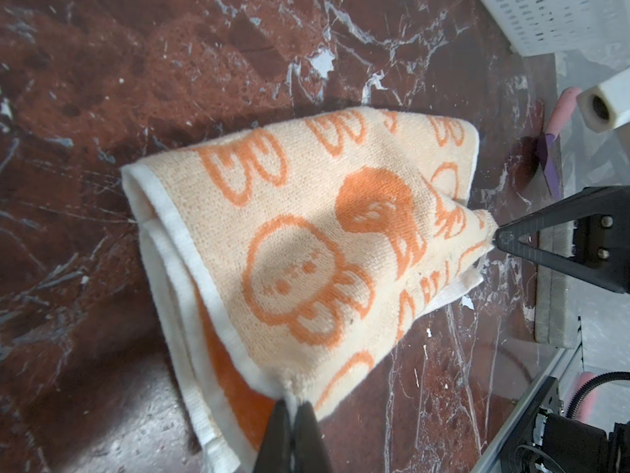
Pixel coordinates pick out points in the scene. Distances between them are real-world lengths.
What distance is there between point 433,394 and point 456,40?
0.996 feet

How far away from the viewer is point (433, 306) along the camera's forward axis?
249mm

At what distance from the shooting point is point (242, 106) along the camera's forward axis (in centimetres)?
14.8

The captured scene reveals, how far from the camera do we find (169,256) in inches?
4.26

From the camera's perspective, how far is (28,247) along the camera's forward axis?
9.3 centimetres

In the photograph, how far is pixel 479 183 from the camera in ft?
1.080

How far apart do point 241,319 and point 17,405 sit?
75mm

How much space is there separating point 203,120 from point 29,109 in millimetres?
60

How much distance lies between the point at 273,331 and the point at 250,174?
61mm

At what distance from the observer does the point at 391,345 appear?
16.1cm

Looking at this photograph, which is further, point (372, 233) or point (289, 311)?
point (372, 233)

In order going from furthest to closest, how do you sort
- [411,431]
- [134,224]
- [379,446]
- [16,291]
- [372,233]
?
1. [411,431]
2. [379,446]
3. [372,233]
4. [134,224]
5. [16,291]

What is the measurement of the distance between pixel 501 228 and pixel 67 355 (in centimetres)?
28.0

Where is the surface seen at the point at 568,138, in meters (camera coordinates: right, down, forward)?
(0.459, -0.164, 0.586)

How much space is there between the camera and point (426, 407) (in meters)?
0.247

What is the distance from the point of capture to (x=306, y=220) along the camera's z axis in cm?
14.4

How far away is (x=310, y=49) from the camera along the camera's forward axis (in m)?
0.179

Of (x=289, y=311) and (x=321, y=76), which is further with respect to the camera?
(x=321, y=76)

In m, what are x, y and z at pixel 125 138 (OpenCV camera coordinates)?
(-0.074, -0.035, 0.114)

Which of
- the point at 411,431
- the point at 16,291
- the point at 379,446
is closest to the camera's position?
the point at 16,291

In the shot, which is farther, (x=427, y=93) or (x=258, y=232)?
(x=427, y=93)

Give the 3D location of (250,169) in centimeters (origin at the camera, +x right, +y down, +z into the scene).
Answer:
(-2.7, -2.6, 12.7)

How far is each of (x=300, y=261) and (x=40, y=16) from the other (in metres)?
0.124
